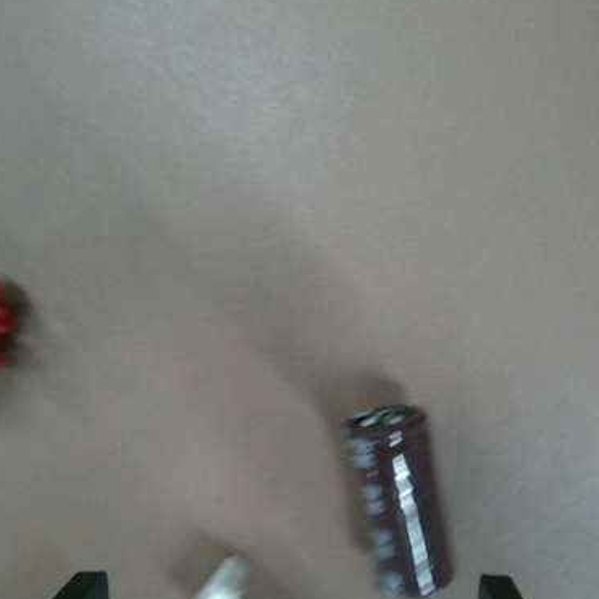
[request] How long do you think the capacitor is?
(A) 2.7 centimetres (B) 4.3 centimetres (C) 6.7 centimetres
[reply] C
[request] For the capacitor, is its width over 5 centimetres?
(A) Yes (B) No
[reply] B
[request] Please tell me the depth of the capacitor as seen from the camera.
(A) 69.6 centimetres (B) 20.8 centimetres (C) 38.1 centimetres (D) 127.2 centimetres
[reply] B
